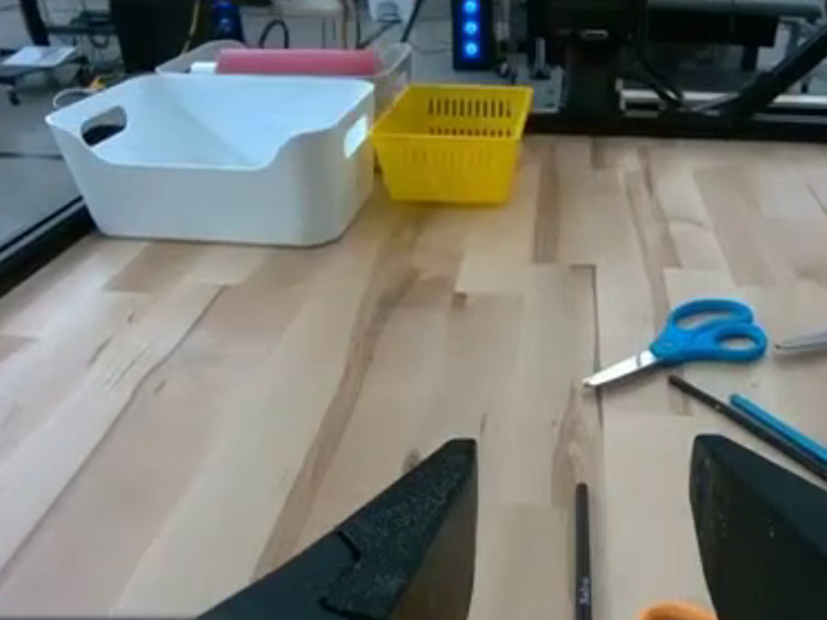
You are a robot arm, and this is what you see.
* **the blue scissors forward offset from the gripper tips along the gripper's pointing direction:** 27.6 centimetres
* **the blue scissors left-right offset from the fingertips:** right: 9.2 centimetres
